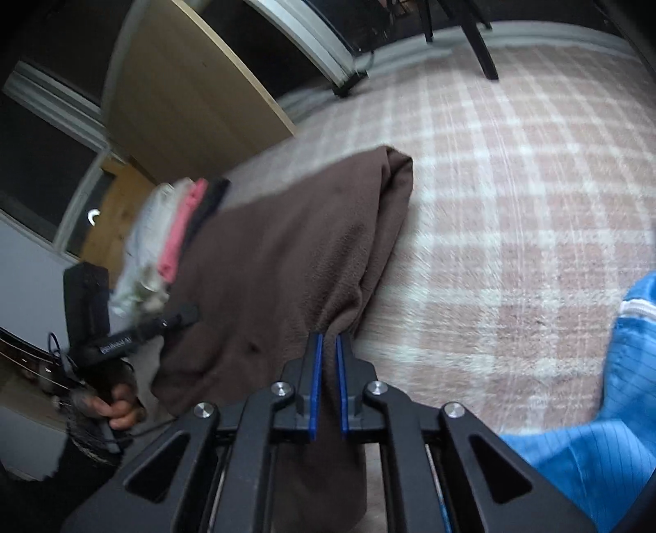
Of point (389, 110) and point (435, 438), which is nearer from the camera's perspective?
point (435, 438)

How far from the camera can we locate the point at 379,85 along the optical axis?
258 mm

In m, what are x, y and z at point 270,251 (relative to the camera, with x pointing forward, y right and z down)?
(0.168, -0.041, -0.014)

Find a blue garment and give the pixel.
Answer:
[607,402]

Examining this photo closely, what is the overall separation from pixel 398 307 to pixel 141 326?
198 mm

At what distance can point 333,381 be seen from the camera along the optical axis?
107mm

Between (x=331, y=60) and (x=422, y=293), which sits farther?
(x=331, y=60)

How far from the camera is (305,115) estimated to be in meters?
0.27

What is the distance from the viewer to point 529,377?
4.38 inches

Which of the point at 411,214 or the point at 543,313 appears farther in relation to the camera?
the point at 411,214

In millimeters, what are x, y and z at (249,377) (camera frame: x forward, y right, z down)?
(151, -54, 69)

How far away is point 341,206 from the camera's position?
0.15 m

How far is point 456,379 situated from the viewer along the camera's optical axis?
0.13m

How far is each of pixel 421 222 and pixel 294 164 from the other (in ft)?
0.47

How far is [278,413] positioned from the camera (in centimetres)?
6.8

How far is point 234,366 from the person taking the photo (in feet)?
0.52

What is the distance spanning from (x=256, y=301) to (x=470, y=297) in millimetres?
140

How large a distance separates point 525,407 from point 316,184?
21.1 centimetres
